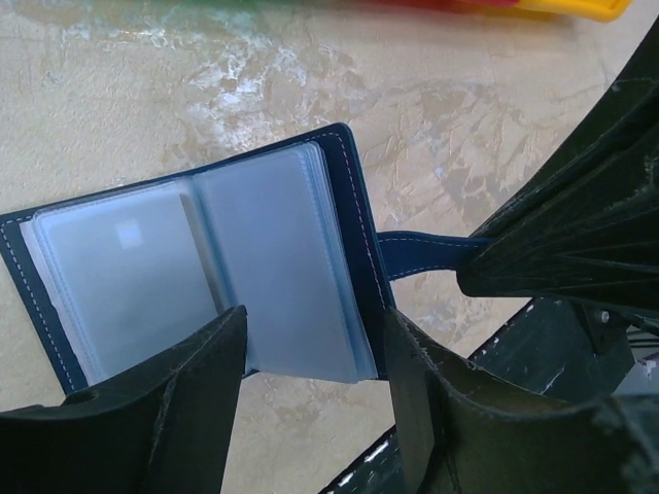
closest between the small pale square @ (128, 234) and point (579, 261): Point (579, 261)
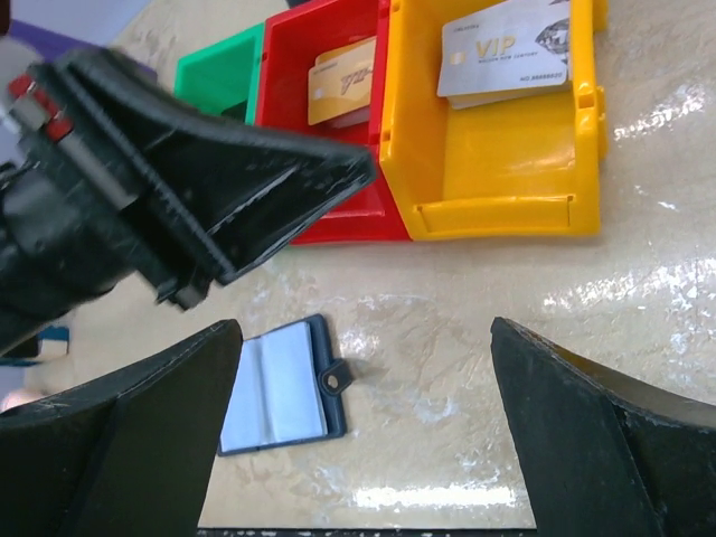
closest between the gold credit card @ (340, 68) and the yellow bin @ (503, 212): The yellow bin
